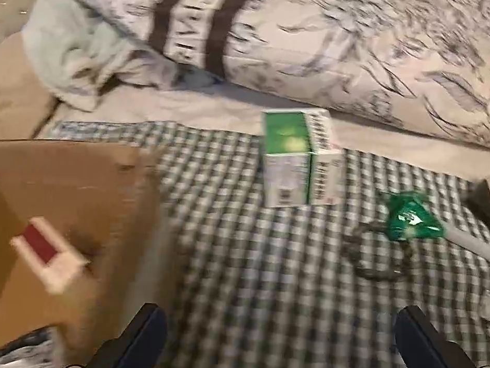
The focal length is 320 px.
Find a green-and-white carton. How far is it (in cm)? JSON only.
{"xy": [302, 155], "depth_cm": 30.2}
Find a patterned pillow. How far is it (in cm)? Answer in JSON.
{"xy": [386, 37], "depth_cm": 37.5}
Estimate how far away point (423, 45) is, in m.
0.377
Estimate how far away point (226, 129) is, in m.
0.451
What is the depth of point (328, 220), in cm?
34.8
